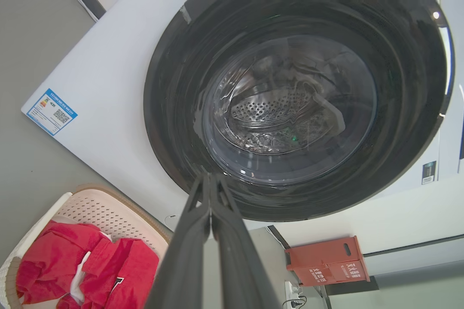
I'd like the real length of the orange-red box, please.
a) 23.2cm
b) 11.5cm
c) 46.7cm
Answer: c
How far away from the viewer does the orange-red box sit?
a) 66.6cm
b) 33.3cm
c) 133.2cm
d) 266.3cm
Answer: c
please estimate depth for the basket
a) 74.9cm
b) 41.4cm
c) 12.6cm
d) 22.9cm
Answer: b
